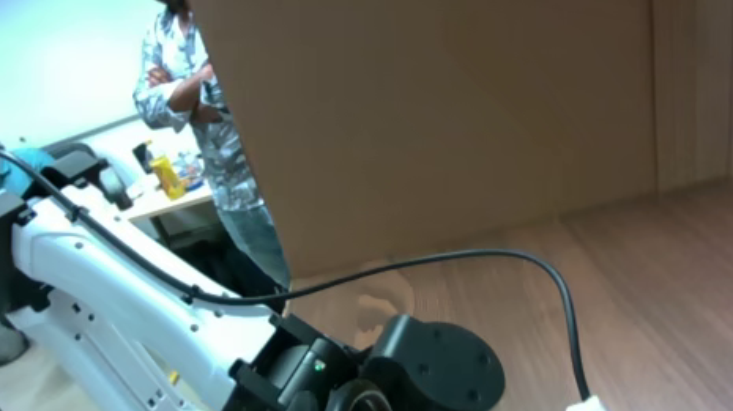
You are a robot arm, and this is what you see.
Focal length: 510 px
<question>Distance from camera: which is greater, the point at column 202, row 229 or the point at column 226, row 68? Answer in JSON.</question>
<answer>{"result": "point at column 202, row 229"}</answer>
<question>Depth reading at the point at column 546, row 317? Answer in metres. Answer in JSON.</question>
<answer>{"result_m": 0.714}</answer>
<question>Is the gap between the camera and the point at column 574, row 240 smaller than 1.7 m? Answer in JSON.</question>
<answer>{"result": true}</answer>
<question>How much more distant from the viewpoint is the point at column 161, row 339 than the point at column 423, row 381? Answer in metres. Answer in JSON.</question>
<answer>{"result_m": 0.061}</answer>
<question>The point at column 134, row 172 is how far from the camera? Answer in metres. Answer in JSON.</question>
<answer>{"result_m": 2.455}</answer>
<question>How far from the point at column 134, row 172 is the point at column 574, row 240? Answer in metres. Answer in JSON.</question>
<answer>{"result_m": 2.192}</answer>
